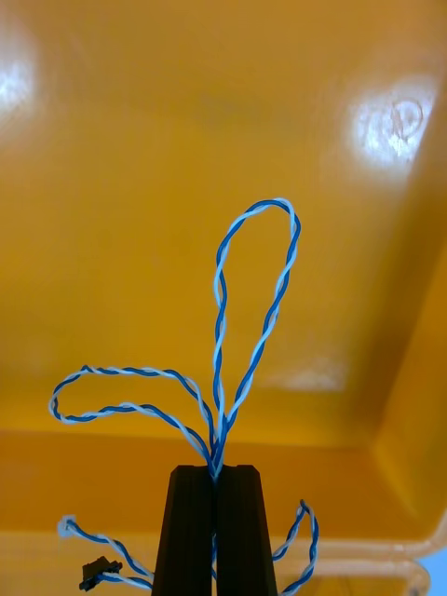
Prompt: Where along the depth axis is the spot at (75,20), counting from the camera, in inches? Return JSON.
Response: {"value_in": 6.3}

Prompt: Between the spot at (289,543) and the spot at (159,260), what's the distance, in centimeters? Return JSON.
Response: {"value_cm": 17.1}

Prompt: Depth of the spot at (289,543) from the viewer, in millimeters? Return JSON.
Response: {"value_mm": 199}

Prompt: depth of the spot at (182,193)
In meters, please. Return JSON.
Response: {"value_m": 0.191}

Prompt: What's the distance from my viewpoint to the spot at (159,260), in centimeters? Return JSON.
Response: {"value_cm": 20.3}

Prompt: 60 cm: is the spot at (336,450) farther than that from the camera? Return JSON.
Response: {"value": false}

